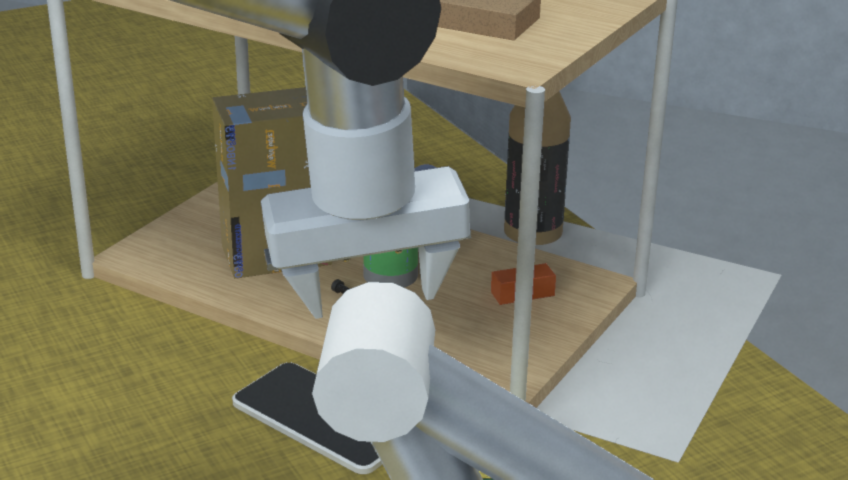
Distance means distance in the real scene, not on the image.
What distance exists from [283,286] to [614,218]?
78.04 inches

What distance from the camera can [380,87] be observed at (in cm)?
79.9

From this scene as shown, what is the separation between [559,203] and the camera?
1.387 meters

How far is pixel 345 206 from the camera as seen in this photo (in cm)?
83.6

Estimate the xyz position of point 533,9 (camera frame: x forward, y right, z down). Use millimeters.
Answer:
(1083, 87, -183)

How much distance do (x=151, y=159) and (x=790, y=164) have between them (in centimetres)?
225.8

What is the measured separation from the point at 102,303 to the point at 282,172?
8.43 inches

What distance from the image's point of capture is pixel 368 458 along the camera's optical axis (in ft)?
3.550

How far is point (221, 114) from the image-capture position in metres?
1.243

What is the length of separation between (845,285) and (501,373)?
1.954 metres

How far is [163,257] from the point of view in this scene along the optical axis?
4.383 ft

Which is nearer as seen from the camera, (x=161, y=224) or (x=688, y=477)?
(x=688, y=477)

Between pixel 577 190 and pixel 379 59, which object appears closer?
pixel 379 59

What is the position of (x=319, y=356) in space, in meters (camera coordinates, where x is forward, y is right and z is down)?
(1.213, -0.093, 0.103)

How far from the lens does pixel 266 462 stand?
108.9cm

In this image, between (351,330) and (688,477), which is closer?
(351,330)

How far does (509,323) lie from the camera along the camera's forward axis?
124.1 centimetres

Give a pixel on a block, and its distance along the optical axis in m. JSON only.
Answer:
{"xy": [507, 284], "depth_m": 1.259}
